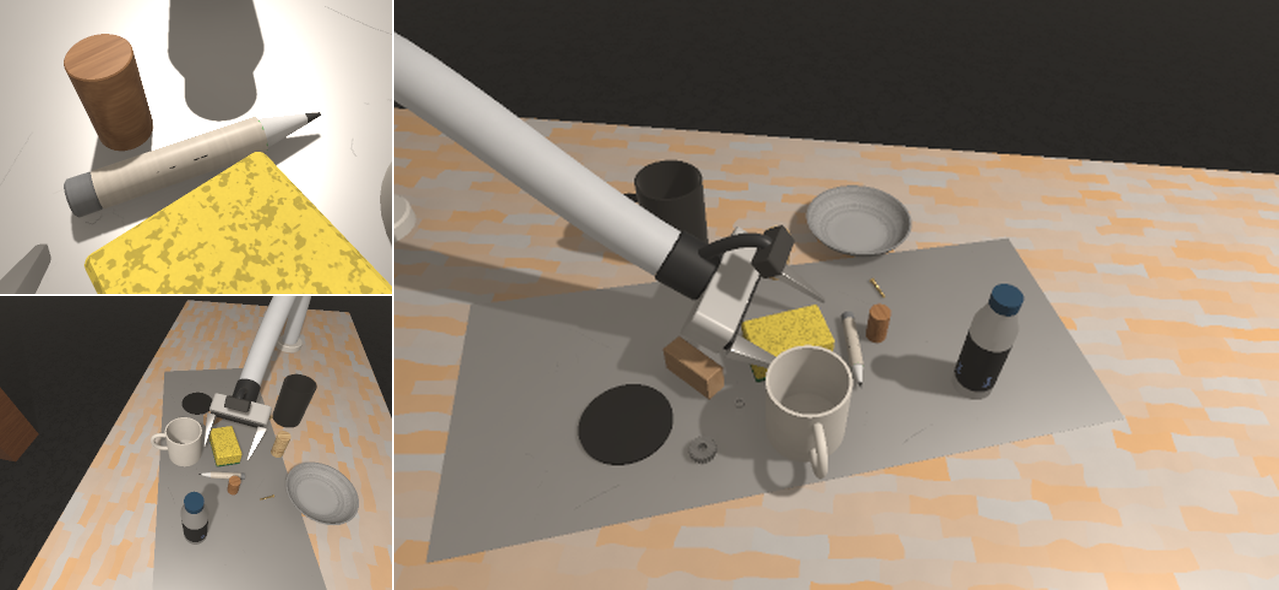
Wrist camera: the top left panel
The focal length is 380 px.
To line the hand up with the cylinder, how far left or right, and how far up or down, in cm? A rough figure will do. Answer in a sentence.
To face the cylinder head-on, the hand should translate 4 centimeters to the left and 3 centimeters up.
Please estimate how far the cylinder lies ahead of the gripper tips along its pointing axis. Give it in cm. A rough figure will do. Answer in a sentence.
Along the gripper's pointing direction, the cylinder lies ahead of the fingertips by 4 centimeters.
